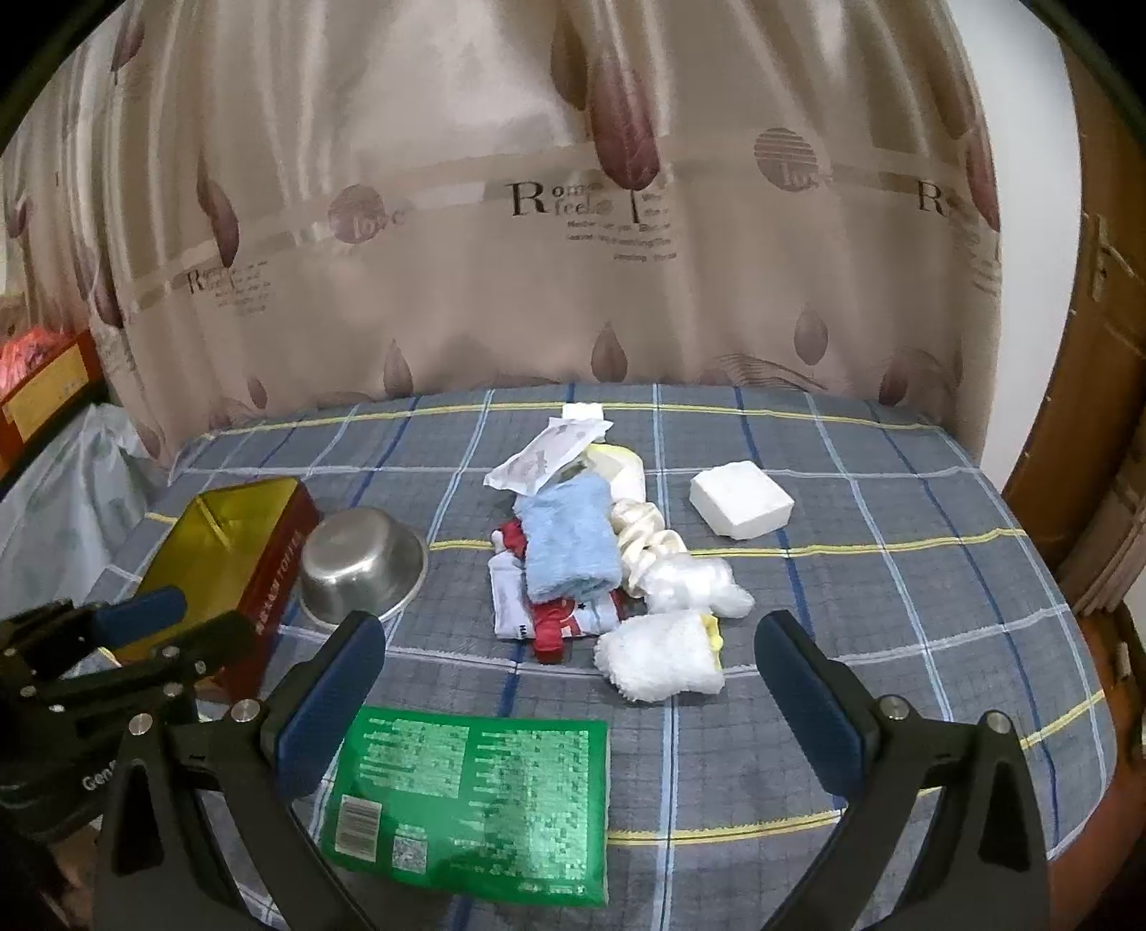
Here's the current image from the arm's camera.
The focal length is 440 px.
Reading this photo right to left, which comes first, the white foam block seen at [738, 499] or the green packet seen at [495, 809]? the white foam block
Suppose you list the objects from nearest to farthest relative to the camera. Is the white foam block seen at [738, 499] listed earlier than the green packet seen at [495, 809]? no
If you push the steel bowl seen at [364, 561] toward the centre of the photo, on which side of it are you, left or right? left
